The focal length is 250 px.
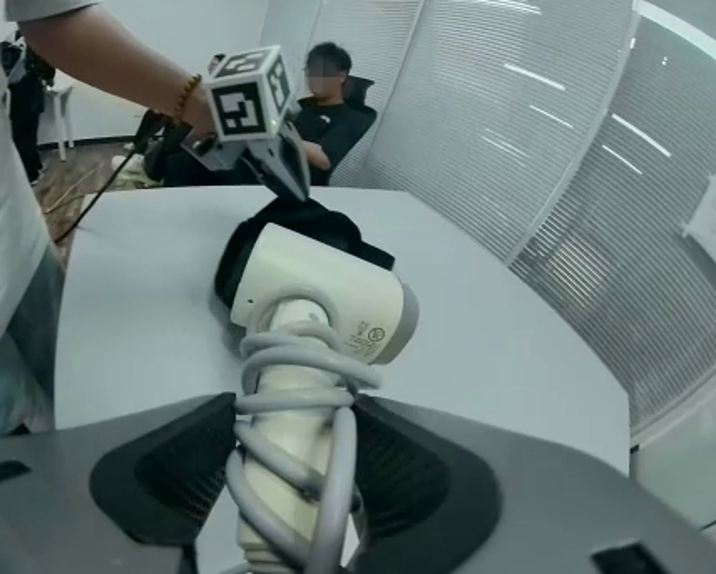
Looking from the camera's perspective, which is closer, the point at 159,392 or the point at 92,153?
the point at 159,392

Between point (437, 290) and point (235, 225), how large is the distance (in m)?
0.39

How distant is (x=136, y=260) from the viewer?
0.25 metres

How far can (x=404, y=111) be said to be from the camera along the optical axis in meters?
1.32

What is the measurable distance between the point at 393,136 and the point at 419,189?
36.9 centimetres

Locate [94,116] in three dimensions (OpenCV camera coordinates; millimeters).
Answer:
(-2758, -1919, 1469)

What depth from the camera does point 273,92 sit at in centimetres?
20.5

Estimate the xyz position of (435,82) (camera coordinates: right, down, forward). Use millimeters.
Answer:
(466, -1068, 1142)

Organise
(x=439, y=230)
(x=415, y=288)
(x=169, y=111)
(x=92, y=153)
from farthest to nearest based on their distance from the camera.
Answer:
(x=92, y=153)
(x=439, y=230)
(x=415, y=288)
(x=169, y=111)

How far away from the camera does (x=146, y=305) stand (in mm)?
219

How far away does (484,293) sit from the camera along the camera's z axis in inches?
21.92

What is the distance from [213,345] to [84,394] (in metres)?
0.13

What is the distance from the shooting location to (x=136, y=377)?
0.549 feet

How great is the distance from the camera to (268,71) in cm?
18.4

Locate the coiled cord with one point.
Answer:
[295,400]

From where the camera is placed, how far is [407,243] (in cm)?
58.9

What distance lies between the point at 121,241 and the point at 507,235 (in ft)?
4.57

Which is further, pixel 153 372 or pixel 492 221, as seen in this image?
pixel 492 221
